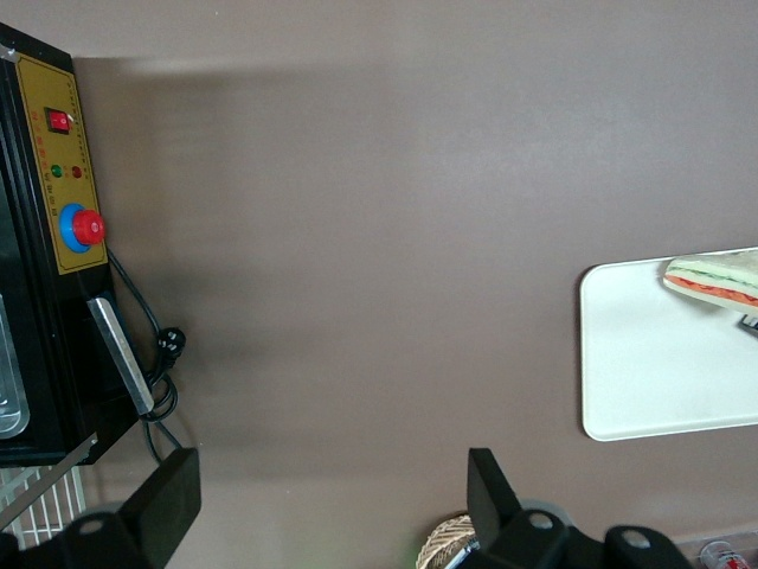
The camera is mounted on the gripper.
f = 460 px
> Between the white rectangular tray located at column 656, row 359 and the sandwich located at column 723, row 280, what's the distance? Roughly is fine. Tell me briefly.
151 mm or so.
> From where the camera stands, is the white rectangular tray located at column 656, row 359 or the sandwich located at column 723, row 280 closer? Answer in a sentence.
The sandwich is closer.
